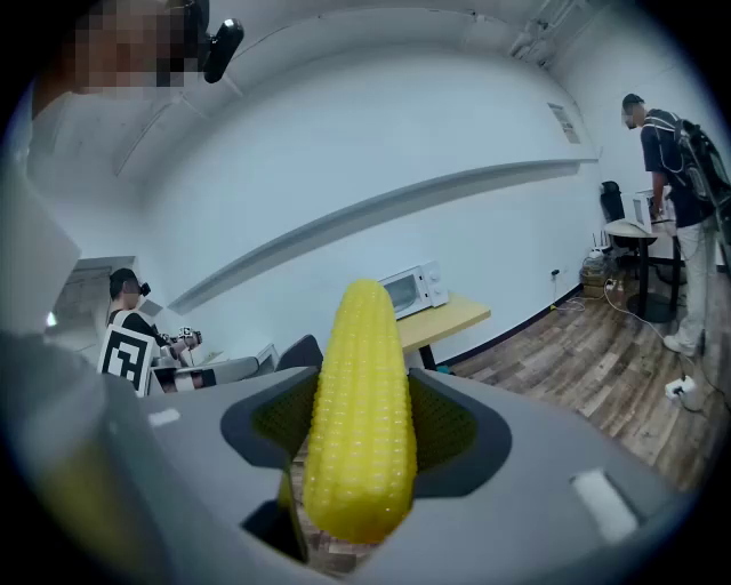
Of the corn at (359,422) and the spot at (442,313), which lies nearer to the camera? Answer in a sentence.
From the camera's viewpoint, the closer of the corn at (359,422) and the spot at (442,313) is the corn at (359,422).
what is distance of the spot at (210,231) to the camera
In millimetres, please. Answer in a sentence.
The spot at (210,231) is at a depth of 1138 millimetres.
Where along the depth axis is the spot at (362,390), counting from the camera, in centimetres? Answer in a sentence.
Along the camera's viewing axis, the spot at (362,390) is 7.9 centimetres out.
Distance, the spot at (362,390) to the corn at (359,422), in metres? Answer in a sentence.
The actual distance between the spot at (362,390) and the corn at (359,422) is close to 0.016 metres.
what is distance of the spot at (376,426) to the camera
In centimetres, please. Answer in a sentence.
The spot at (376,426) is at a depth of 6.5 centimetres.
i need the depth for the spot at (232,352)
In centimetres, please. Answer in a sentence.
Seen from the camera, the spot at (232,352) lies at a depth of 148.9 centimetres.
